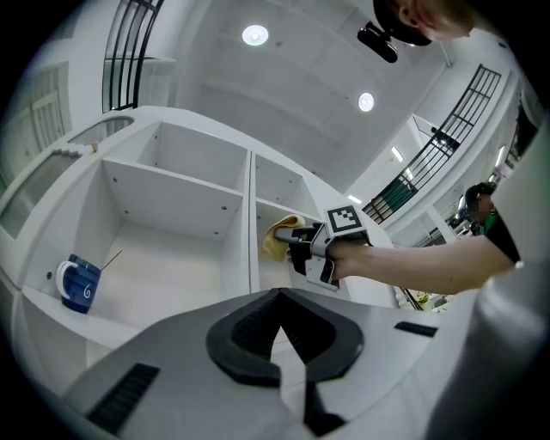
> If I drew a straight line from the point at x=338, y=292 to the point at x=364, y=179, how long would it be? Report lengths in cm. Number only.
499.2
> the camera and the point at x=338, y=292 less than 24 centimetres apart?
no
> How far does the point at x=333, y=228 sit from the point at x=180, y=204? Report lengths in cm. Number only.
36.8
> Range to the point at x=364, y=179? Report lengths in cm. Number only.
396.1
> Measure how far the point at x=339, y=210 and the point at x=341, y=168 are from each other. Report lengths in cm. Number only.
487.0
